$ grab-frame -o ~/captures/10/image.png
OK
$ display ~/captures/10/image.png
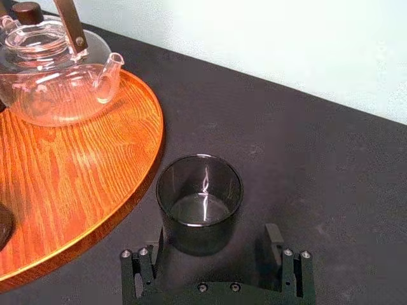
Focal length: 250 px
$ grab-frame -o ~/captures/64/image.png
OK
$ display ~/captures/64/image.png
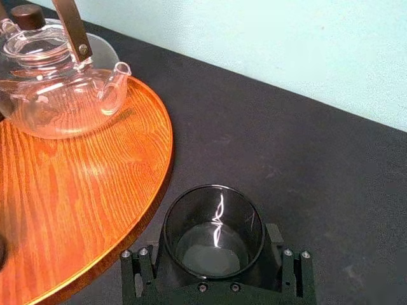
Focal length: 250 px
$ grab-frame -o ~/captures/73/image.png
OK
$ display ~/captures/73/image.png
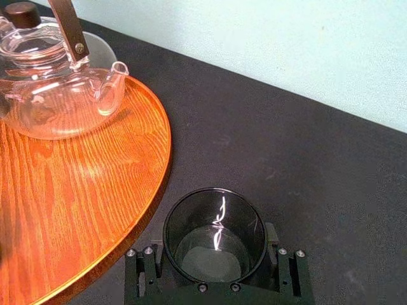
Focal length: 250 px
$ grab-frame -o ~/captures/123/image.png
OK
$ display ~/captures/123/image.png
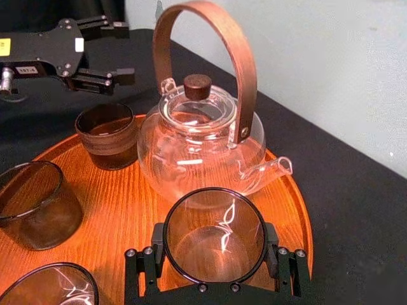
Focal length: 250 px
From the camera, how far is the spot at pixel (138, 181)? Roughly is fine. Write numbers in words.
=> twelve inches
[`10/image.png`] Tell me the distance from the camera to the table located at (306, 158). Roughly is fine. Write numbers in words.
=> eleven inches
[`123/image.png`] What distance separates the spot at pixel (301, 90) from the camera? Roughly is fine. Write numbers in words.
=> fifteen inches
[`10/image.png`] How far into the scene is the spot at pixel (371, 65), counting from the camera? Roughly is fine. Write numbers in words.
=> twelve inches
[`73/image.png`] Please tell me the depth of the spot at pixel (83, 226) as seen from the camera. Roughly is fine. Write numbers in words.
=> nine inches
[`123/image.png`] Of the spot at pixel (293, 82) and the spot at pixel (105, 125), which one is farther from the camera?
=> the spot at pixel (293, 82)
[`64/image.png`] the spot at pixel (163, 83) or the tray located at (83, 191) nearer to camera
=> the tray located at (83, 191)
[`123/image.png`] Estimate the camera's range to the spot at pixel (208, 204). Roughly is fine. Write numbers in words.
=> eight inches
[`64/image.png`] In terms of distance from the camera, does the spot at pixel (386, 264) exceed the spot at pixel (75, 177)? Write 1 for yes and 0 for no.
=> 0
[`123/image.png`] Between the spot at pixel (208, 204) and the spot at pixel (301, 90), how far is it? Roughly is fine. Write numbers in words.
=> eleven inches
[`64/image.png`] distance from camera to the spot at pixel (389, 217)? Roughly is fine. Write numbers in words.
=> nine inches
